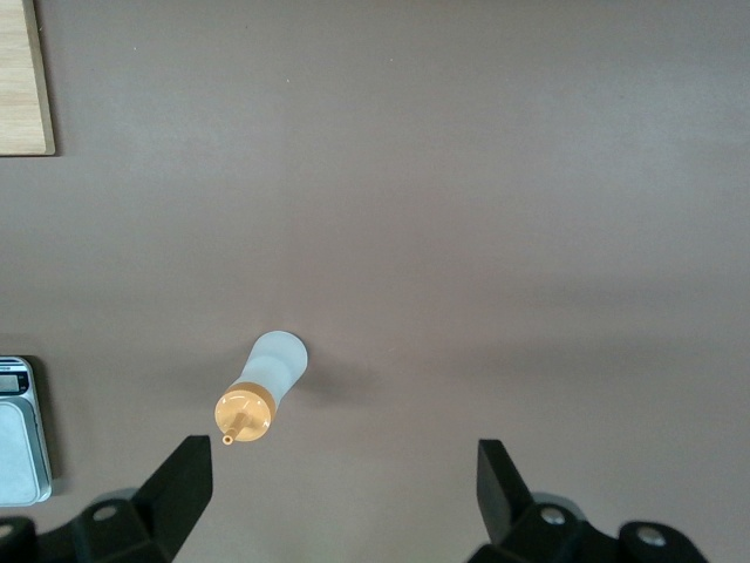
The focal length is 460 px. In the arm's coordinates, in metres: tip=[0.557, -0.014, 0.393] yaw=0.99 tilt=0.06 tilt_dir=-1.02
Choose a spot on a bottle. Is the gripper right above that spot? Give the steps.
Bottle: pixel (277, 363)
Spot straight below the gripper: (374, 276)
Offset right in the picture ≈ -0.105 m
Offset up in the picture ≈ -0.083 m
Picture right, in the arm's axes = (cos(yaw), sin(yaw)) = (cos(0.99), sin(0.99)) = (0.549, 0.836)
Picture up, in the arm's axes = (-sin(yaw), cos(yaw)) = (-0.836, 0.549)
Move = offset right × picture right + offset up × picture up = -0.105 × (0.549, 0.836) + (-0.083) × (-0.836, 0.549) = (0.012, -0.133) m
Goal = tip + move = (0.557, -0.014) + (0.012, -0.133) = (0.569, -0.147) m
Length of the move = √(0.012² + (-0.133)²) = 0.134 m
Lined up (within 0.02 m)? 0.134 ≥ 0.02, so no
